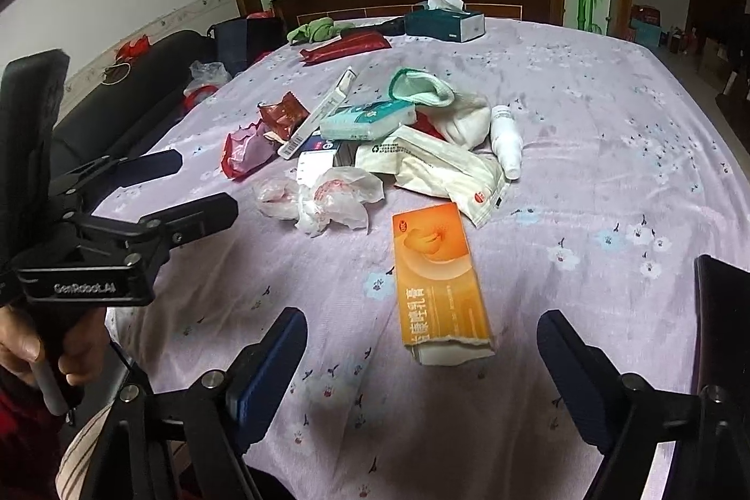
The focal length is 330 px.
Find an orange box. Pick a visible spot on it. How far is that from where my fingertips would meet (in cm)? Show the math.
Where the fingertips would meet: at (424, 312), depth ≈ 12.9 cm
Orange box: at (440, 282), depth ≈ 18.6 cm
Ahead = object depth − fingertip depth = 18.6 − 12.9 = 5.7 cm
Right of the fingertips ≈ 1.0 cm
Down from the fingertips ≈ -0.2 cm
Total distance = √(ahead² + right² + down²) = √(5.7² + 1.0² + (-0.2)²) = 5.8 cm
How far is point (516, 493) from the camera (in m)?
0.115
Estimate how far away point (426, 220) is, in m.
0.221
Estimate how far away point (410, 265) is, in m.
0.197
